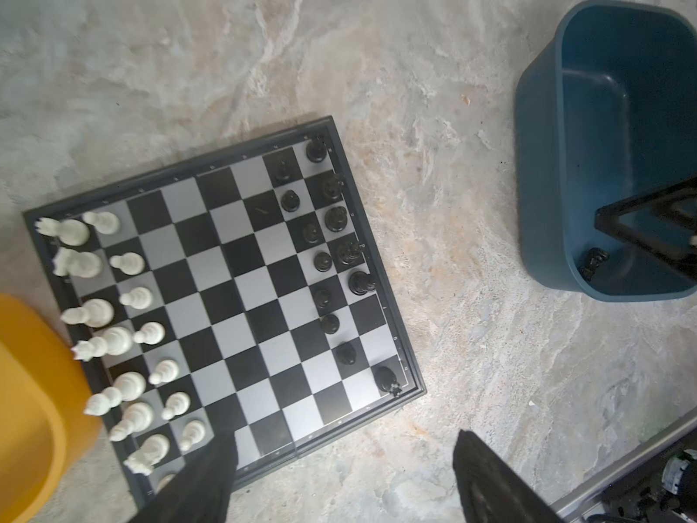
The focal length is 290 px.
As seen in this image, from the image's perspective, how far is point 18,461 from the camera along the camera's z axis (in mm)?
218

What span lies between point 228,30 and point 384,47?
5.80 inches

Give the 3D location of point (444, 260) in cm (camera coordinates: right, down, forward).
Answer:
(9.7, 0.1, 29.8)

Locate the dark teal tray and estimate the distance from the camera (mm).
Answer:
(543,181), 275 mm

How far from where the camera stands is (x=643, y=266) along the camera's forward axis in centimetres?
32.1

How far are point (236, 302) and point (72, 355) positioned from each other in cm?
13.0

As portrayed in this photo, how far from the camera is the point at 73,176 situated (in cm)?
24.4

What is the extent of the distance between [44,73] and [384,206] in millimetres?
305

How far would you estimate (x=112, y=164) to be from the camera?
250 mm

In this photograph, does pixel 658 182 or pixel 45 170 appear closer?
pixel 45 170

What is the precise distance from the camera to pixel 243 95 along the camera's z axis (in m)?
0.274

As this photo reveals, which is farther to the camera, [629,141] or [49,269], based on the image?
[629,141]

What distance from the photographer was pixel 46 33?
250mm

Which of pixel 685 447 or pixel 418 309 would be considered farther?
pixel 685 447

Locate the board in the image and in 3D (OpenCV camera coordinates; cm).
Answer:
[235, 294], at (-9.3, 2.7, 23.9)

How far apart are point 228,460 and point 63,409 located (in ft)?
0.594

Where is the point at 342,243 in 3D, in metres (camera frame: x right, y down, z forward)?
(-0.006, -0.013, 0.259)

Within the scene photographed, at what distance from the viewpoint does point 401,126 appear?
30.0 cm

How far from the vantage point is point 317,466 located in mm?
261
